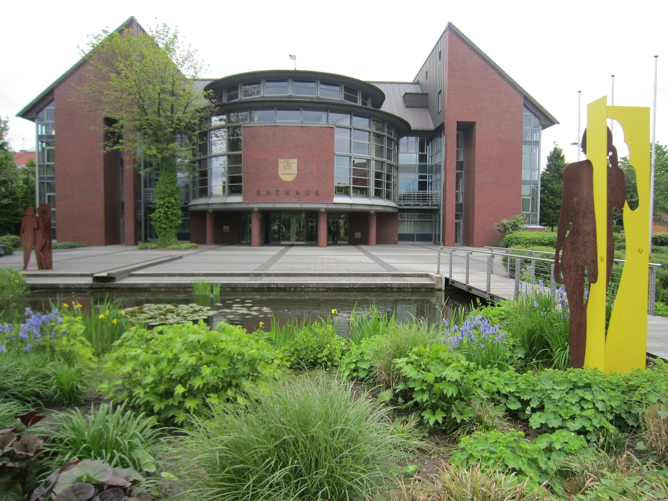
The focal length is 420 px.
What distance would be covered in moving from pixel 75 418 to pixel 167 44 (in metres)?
27.4

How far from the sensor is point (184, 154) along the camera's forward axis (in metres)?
26.8

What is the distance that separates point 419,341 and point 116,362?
2714 millimetres

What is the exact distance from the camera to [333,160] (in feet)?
93.1

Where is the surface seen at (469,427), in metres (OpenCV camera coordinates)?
(1.00, 1.30, 3.12)

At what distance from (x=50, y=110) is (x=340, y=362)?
37454mm

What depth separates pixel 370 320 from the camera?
19.5 feet

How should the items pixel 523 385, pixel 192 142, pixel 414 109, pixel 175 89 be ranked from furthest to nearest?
1. pixel 414 109
2. pixel 192 142
3. pixel 175 89
4. pixel 523 385

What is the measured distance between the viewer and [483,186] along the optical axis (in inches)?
1214

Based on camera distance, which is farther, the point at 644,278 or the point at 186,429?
the point at 644,278

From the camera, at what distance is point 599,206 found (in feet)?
13.6

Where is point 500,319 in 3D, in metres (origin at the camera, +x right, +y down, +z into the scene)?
(2.21, 0.92, 5.59)

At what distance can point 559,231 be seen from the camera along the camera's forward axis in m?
4.27

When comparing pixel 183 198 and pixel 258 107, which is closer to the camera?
pixel 258 107

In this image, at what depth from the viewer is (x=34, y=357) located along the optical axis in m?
3.76

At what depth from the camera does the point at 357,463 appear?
2318 mm

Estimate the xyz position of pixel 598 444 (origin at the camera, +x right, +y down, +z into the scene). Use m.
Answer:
(1.82, 1.33, 2.91)

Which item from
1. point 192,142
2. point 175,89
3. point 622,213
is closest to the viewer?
point 622,213

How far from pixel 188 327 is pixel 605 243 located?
4.00m

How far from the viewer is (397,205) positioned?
33.6 m

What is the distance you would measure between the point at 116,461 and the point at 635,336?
4.55 metres

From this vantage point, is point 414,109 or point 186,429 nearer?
point 186,429

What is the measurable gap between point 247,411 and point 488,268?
8915 millimetres
